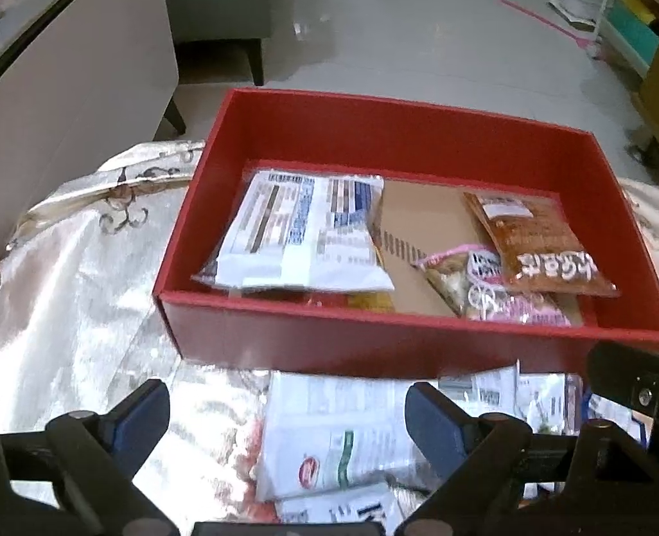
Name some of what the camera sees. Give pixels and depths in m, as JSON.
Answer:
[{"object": "white-and-blue packet", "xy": [301, 234], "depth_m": 0.263}, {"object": "white packet", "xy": [333, 448], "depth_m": 0.226}, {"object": "brown packet", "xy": [543, 246], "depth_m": 0.291}, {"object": "red box", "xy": [411, 333], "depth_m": 0.222}, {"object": "pink packet", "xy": [480, 288], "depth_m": 0.273}]

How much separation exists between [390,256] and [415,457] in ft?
0.49

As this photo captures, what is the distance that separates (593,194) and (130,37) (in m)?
0.54

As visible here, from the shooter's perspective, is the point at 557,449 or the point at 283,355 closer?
the point at 557,449

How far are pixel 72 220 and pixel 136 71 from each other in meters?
0.34

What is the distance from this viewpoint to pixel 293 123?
346 mm

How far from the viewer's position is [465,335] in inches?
8.64

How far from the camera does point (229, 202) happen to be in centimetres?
32.3

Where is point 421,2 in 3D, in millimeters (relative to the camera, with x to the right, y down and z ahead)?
(294, -805, 1279)

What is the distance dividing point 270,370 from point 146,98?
0.50 m

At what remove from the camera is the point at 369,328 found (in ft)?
0.73

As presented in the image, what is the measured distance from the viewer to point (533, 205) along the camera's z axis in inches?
13.60

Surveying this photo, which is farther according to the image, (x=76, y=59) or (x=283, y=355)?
(x=76, y=59)

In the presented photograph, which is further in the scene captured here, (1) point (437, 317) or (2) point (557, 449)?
(1) point (437, 317)

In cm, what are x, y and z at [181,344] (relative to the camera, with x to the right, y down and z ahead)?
(-8.1, 4.2, 25.1)

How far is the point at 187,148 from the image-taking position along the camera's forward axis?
392mm

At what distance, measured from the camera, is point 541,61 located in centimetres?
110.5

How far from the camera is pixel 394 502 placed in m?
0.21
